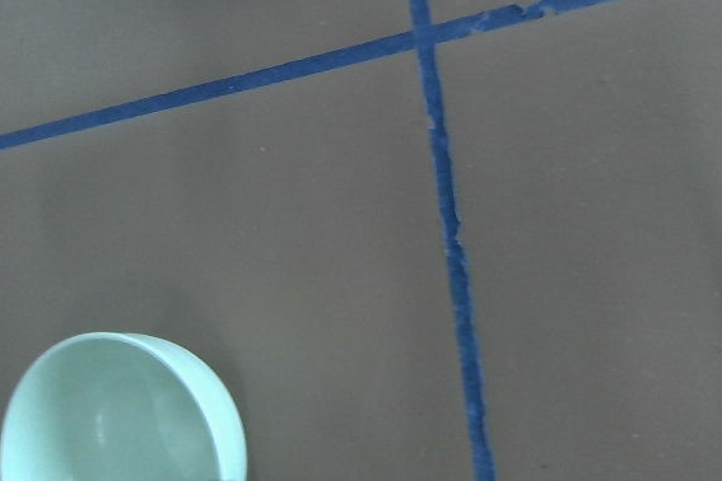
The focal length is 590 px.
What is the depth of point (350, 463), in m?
0.303
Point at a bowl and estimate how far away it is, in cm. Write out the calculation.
Pixel: (111, 405)
Edges: (8, 406), (234, 406)
Apparent size = 234 - 8 = 226 px
Real size ≈ 11.9 cm
Depth = focal length × real size / apparent size = 590 × 11.9 / 226 = 31.1 cm
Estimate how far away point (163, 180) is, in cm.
35.1
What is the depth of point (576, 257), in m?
0.274
